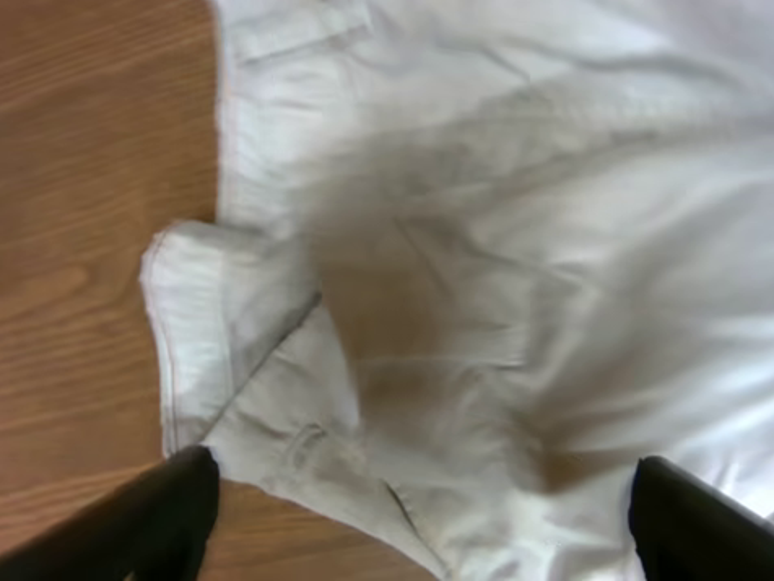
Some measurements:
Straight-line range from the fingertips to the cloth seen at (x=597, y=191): 7.9 inches.
